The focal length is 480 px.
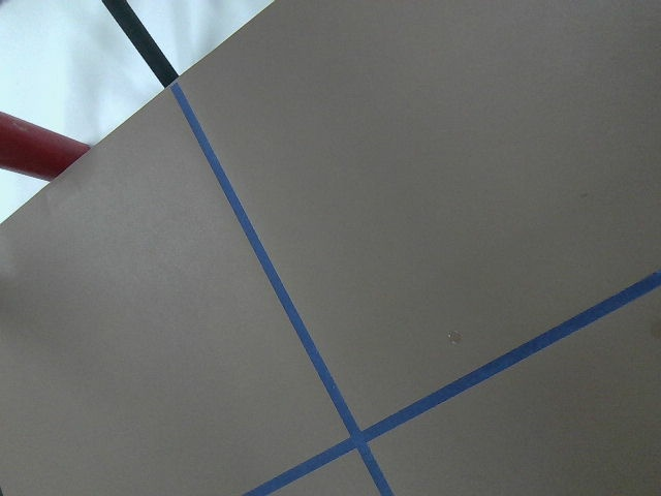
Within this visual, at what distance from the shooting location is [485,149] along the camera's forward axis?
0.40 m

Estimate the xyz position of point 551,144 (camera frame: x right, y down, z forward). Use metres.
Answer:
(0.176, -0.085, 0.385)

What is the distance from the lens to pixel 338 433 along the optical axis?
0.41m

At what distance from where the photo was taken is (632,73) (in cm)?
37.1

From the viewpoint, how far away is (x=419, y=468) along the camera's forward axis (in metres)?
0.39

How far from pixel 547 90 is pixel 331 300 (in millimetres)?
251

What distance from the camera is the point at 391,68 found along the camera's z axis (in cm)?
43.3

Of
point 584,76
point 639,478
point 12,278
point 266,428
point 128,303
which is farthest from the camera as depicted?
point 12,278

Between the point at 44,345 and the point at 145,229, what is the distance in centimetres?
17.7

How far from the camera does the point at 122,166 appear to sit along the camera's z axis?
518mm

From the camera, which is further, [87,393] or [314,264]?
[87,393]

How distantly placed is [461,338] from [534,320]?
0.190ft

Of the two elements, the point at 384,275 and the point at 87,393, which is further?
the point at 87,393

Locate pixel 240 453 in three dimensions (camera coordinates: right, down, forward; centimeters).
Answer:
(-8.4, 18.6, 44.2)

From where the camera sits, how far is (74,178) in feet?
1.76

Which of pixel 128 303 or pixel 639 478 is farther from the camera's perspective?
pixel 128 303

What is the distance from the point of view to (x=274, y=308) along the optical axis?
0.45 m

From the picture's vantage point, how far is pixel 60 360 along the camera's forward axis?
51.8 centimetres

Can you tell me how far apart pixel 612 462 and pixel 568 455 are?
0.03 meters

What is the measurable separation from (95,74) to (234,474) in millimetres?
562

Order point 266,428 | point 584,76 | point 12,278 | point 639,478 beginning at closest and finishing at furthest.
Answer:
point 639,478
point 584,76
point 266,428
point 12,278

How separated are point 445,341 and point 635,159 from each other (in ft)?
0.66

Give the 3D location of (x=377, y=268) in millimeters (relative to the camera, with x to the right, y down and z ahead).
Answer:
(41, 15, 419)
